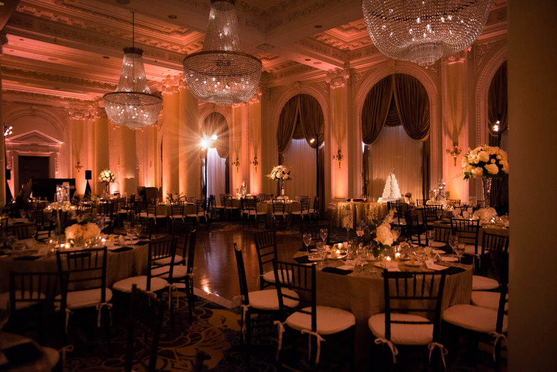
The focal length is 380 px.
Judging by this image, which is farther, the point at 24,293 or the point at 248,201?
the point at 248,201

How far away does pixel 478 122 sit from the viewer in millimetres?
9930

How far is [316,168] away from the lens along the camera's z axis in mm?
14195

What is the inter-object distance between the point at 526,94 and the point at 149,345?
2240mm

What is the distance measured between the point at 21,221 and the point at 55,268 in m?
4.39

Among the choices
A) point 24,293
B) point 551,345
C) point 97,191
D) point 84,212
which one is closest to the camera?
point 551,345

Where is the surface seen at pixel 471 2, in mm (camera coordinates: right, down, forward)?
(2027, -1929, 3961)

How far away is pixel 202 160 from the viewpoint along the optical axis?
61.0 feet

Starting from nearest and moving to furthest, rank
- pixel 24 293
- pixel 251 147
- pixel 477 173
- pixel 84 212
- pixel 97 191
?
pixel 24 293
pixel 477 173
pixel 84 212
pixel 251 147
pixel 97 191

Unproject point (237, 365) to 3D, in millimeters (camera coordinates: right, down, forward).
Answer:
(-353, 1543, 3244)

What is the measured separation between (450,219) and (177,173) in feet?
32.3

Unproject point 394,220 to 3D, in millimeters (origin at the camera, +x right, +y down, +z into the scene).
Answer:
(2734, 817, 8914)

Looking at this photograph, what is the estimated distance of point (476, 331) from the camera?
283cm

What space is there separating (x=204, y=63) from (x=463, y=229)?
469cm

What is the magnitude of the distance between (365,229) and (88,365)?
2.70 metres

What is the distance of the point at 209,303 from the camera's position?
4.83m

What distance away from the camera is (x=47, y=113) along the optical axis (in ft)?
58.6

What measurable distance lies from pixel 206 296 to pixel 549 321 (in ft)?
14.0

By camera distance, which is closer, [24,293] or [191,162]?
[24,293]

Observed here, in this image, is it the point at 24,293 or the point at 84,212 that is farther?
the point at 84,212

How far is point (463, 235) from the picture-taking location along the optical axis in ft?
18.9

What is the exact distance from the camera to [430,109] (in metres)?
10.8

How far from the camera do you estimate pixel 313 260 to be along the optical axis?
3.73 m
